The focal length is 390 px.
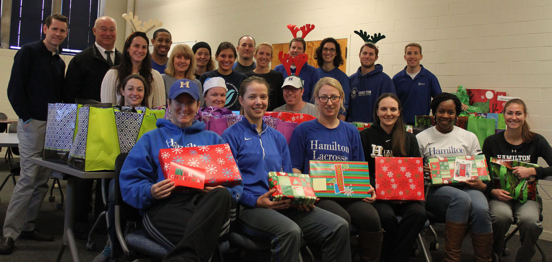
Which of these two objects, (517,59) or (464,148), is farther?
(517,59)

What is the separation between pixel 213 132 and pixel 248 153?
25 centimetres

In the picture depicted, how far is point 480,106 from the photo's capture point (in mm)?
4707

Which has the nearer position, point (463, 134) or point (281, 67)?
point (463, 134)

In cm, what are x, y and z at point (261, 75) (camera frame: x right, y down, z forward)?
(-15, -57, 404)

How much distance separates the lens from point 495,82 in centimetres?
479

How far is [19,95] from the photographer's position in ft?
10.7

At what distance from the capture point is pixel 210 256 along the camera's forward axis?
72.6 inches

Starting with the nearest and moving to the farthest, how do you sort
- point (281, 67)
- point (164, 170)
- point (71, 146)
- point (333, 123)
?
point (164, 170)
point (71, 146)
point (333, 123)
point (281, 67)

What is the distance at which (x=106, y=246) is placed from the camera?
2.33 m

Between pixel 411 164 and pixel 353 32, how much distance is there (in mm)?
3601

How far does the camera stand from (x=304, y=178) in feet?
7.50

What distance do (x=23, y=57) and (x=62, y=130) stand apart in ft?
4.45

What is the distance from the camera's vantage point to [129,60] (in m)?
3.33

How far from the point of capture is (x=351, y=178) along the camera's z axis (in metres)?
2.57

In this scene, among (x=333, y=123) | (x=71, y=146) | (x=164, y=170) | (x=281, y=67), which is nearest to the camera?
(x=164, y=170)

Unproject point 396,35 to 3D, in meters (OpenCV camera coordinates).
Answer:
(1.68, -1.33, 5.52)

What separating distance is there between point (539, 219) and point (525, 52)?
2467 mm

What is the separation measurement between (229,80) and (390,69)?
2749 mm

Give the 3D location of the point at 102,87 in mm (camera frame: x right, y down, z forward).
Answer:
(-1380, -344, 3146)

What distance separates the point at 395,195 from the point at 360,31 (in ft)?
10.8

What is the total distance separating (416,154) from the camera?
300 centimetres

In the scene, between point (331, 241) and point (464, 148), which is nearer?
point (331, 241)
